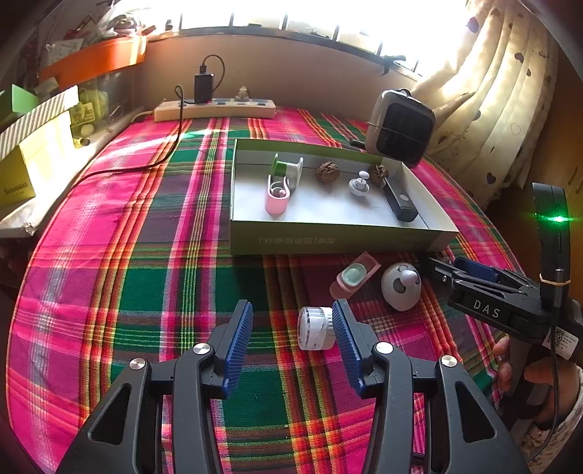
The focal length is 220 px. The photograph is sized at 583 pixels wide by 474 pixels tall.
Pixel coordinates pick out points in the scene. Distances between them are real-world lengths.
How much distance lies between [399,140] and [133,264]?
0.41 metres

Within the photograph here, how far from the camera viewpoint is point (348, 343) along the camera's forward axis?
0.09 meters

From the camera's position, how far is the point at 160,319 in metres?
0.13

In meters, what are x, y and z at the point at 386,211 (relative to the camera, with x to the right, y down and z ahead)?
(0.116, -0.045, 0.256)

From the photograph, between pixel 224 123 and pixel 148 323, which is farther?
pixel 224 123

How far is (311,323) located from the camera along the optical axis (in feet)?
0.40

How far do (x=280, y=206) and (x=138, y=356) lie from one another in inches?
6.73

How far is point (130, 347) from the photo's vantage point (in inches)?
4.32

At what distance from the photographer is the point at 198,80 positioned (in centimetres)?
32.6

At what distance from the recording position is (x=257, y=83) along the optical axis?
1.563 ft

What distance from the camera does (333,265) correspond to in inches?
7.35

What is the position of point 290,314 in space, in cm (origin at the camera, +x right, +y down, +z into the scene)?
(-0.1, 4.6, 15.2)

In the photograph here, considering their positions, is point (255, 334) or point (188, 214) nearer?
point (255, 334)

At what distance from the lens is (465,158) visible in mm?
599

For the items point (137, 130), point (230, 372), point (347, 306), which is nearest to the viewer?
point (230, 372)

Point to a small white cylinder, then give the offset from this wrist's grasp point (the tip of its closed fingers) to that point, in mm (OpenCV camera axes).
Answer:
[316, 327], offset (14, 10, -9)

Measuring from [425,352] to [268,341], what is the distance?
0.13m

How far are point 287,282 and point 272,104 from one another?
0.41 metres

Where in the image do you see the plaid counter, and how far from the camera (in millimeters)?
[145,276], 145 millimeters
